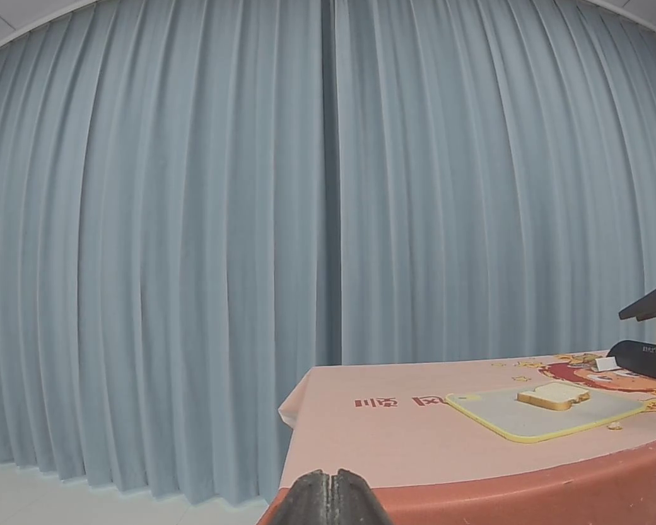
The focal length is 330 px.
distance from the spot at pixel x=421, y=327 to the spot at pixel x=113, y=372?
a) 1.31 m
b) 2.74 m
a) 1.31 m
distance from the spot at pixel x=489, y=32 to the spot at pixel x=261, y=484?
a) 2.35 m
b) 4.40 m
a) 2.35 m
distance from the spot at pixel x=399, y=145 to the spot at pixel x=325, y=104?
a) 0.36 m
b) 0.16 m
a) 0.36 m
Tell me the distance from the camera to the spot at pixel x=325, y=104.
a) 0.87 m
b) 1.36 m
b) 1.36 m
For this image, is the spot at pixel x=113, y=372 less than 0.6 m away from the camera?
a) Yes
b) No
b) No
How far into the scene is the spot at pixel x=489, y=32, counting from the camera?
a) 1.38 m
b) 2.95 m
a) 1.38 m
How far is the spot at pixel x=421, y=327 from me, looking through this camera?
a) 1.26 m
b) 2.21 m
a) 1.26 m
